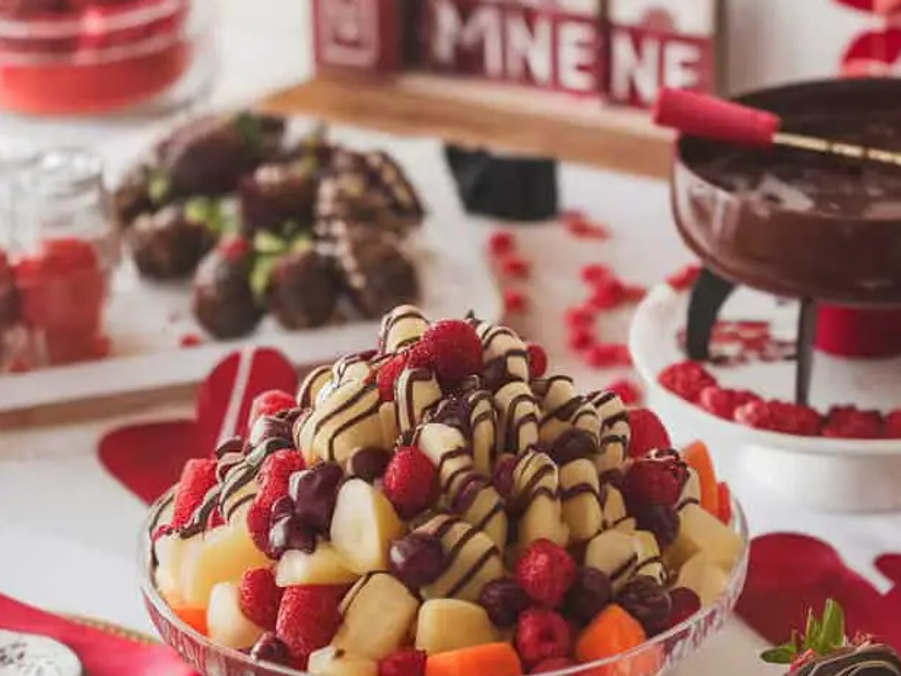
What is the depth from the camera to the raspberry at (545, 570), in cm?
109.9
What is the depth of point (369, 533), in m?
1.107
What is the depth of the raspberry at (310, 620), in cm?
109.5
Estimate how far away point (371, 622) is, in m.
1.092
